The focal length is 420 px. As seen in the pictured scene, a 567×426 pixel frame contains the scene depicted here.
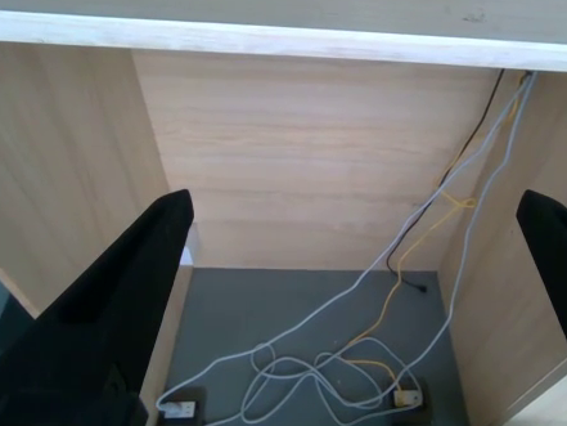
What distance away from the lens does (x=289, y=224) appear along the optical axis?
1.110 m

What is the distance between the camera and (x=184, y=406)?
1025 millimetres

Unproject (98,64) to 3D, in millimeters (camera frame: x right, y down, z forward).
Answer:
(-283, -227, 690)

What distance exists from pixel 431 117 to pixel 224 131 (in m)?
0.426

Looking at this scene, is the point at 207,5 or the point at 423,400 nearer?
the point at 207,5

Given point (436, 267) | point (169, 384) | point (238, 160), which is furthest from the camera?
point (436, 267)

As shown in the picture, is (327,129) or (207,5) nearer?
(207,5)

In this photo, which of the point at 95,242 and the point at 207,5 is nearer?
the point at 207,5

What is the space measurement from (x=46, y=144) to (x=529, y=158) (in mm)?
771

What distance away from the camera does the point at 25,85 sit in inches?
20.96

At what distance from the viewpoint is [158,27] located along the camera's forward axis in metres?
0.270

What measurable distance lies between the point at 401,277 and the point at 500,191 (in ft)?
1.476

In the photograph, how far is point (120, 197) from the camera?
775mm

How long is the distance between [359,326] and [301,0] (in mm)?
977

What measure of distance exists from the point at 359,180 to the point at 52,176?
24.49 inches

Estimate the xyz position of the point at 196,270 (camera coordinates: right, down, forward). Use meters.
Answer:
(-0.244, 0.168, 1.232)

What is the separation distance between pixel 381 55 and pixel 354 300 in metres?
0.973

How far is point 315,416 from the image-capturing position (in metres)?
1.005

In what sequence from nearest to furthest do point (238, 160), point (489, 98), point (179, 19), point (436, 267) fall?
point (179, 19) → point (489, 98) → point (238, 160) → point (436, 267)

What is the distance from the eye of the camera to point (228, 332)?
1.119m

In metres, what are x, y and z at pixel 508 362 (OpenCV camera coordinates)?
(0.457, 0.304, 0.812)

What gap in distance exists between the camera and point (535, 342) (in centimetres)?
72.2

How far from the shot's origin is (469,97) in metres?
0.803
